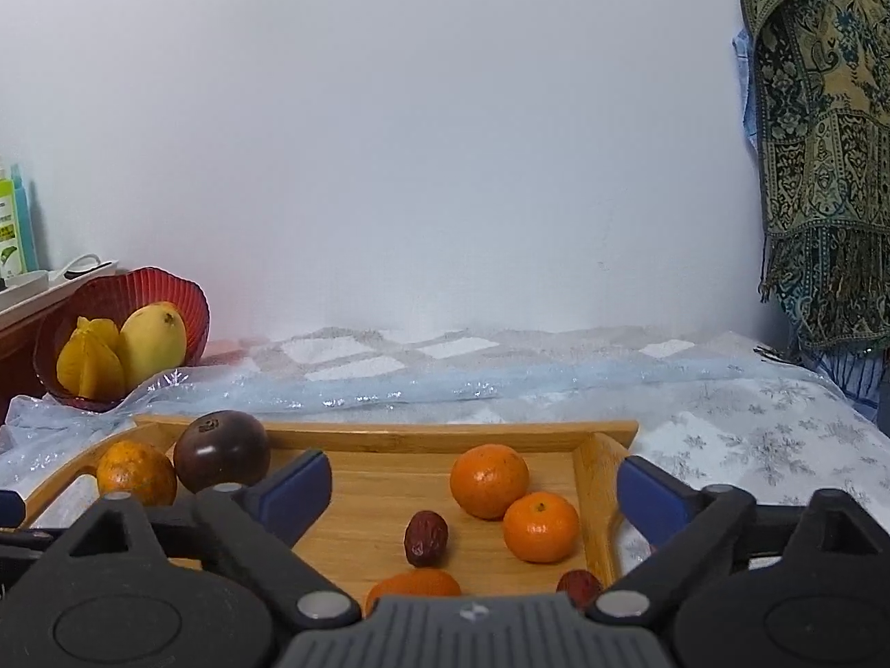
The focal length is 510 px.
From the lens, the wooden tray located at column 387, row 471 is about 31.6 cm away.
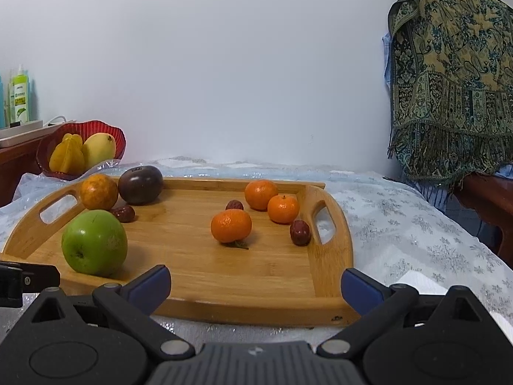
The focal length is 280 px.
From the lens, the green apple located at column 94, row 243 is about 18.9 cm away.
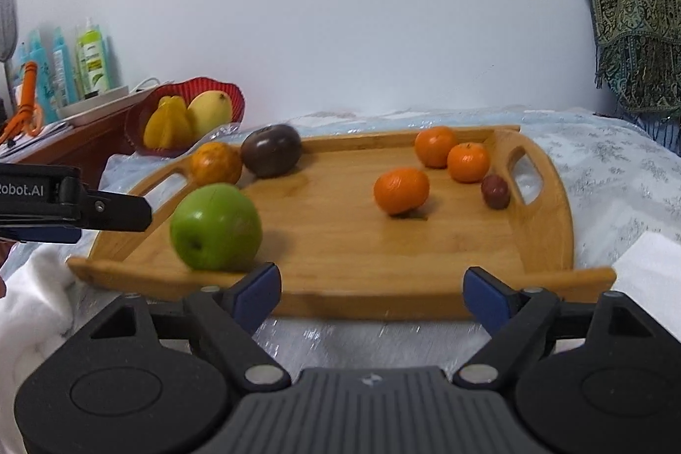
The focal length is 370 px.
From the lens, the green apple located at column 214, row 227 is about 19.9 cm away.
